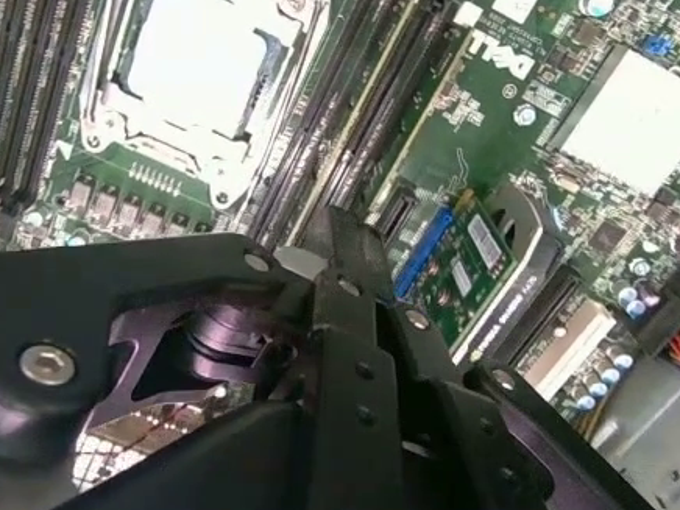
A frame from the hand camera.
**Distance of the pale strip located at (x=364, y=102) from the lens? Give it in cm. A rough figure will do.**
approx. 24 centimetres

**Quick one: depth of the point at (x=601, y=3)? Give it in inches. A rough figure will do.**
approx. 9 inches

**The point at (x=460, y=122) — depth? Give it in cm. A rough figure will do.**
approx. 25 centimetres

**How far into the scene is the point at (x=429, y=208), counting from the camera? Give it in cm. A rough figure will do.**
approx. 26 centimetres

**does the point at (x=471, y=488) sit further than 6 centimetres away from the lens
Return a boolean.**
true

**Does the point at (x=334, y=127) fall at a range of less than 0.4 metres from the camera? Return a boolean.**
true

